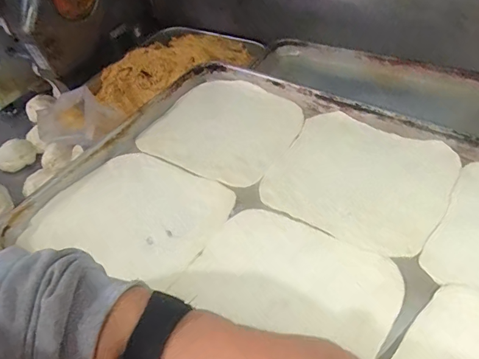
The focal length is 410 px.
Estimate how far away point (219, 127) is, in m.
0.559
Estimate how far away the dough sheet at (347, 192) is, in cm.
48.2
